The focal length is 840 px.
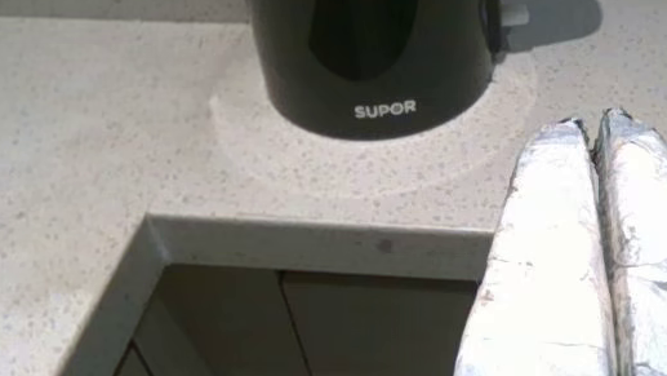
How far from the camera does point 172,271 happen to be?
48.9 cm

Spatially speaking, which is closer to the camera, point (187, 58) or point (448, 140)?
point (448, 140)

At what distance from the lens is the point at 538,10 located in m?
0.548

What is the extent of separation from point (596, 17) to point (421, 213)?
0.209 meters

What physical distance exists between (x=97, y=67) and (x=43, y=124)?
5.5cm

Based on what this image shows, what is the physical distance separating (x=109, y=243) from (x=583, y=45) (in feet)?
0.983

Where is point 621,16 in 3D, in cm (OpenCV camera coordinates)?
(19.1, -11.5, 53.4)

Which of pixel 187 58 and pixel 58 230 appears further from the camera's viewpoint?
pixel 187 58

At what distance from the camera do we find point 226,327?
0.537m

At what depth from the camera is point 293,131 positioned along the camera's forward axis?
1.598 ft

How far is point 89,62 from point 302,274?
7.83 inches

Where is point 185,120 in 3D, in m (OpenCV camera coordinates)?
(-0.081, -0.039, 0.508)

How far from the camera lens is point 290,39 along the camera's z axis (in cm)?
44.7

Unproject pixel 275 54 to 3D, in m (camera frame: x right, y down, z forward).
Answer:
(-0.028, -0.071, 0.464)

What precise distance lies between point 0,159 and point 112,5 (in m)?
0.137

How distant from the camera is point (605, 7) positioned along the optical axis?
54.4 centimetres

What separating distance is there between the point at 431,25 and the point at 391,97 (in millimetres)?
45

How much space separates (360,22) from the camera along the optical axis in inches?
16.78

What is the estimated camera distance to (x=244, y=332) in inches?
21.14

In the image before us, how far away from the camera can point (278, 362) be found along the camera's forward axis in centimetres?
55.8
